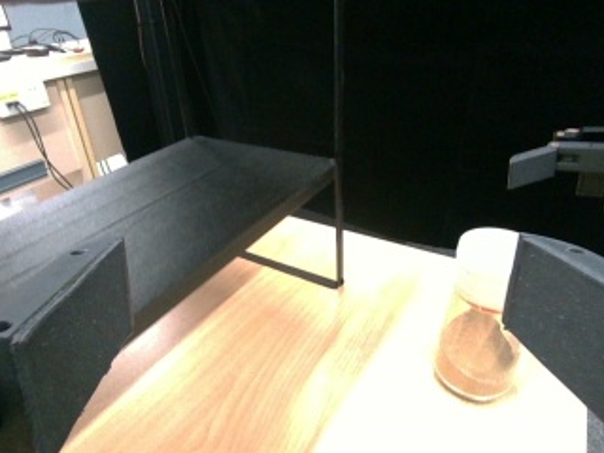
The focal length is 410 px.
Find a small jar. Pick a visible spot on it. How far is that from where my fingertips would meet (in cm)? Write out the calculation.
Where the fingertips would meet: at (307, 254), depth ≈ 11.4 cm
Small jar: at (478, 346), depth ≈ 29.9 cm
Forward = object depth - fingertip depth = 29.9 - 11.4 = 18.5 cm
Right of the fingertips ≈ 14.1 cm
Down from the fingertips ≈ 8.0 cm
Straight-line distance = √(forward² + right² + down²) = √(18.5² + 14.1² + 8.0²) = 24.6 cm
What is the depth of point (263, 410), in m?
0.33
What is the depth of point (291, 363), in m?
0.37
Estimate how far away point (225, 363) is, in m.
0.37
